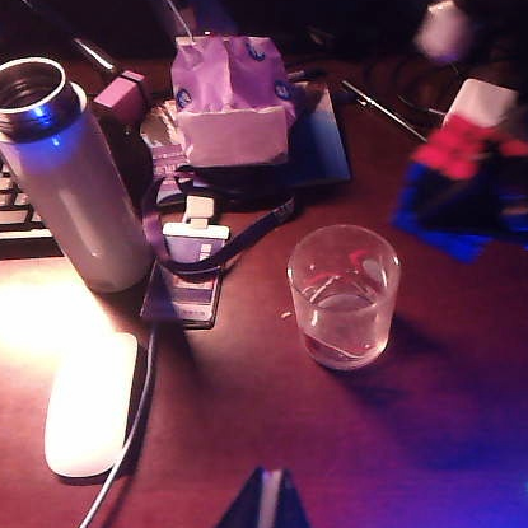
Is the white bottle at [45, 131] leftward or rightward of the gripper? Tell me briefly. Left, I think.
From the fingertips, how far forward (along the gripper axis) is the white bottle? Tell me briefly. Approximately 29.6 centimeters.
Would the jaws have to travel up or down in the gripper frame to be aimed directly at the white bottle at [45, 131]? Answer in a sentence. Move the gripper down.
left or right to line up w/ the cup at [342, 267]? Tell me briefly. Right, judging by the image.
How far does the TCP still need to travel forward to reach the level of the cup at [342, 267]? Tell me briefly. Around 33.1 centimeters forward.
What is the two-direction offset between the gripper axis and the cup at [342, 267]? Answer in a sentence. Move 1.9 centimeters right and 15.9 centimeters down.
